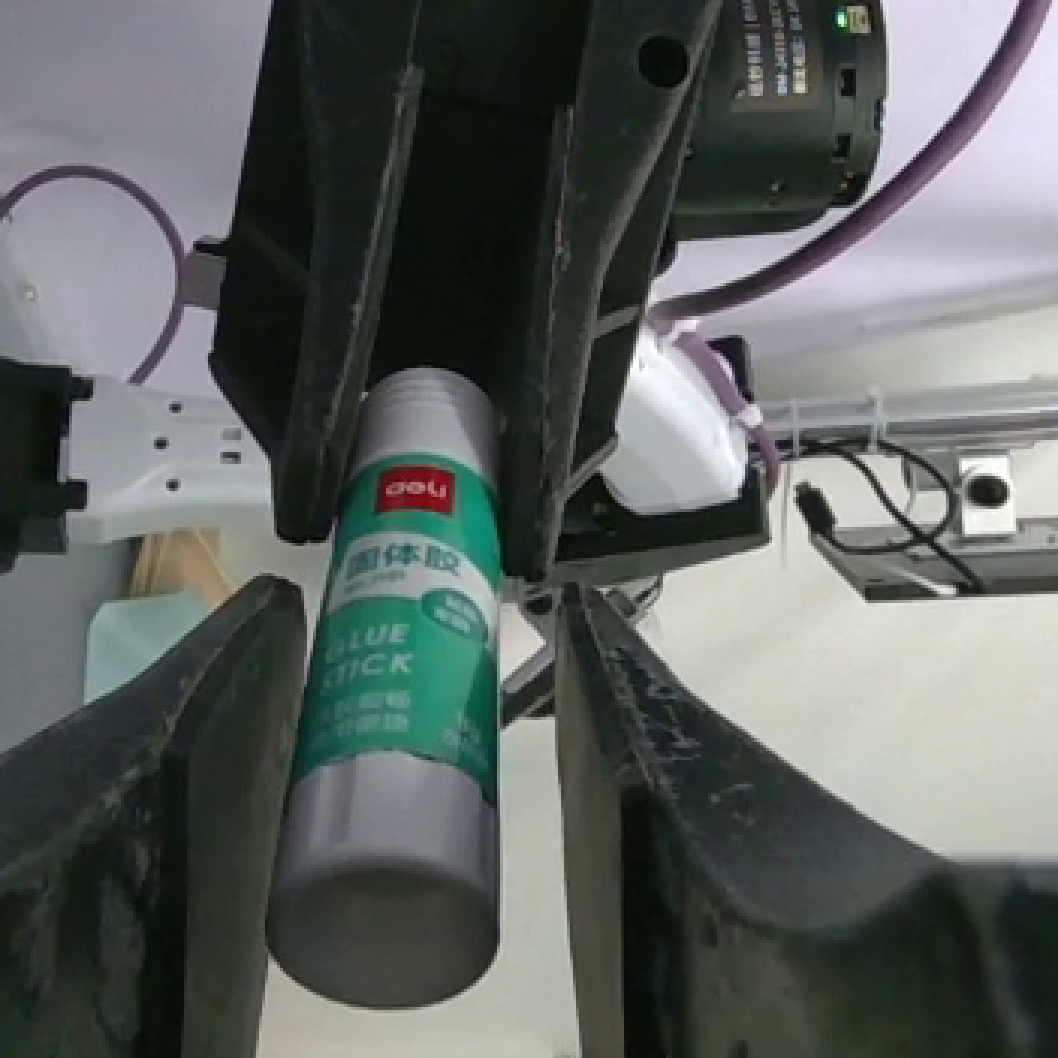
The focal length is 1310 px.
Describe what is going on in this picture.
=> A robot gripper with black fingers is holding a glue stick with a green label, while another pair of black gripper fingers is open around its lower end. Behind them are white robot parts, purple cables, and a metal rail with a black cable hanging from it.
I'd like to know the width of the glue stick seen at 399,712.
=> 0.018 meters.
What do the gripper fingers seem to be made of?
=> They seem to be made of black plastic.
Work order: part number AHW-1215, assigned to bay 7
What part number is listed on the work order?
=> AHW-1215
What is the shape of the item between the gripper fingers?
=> A cylinder.
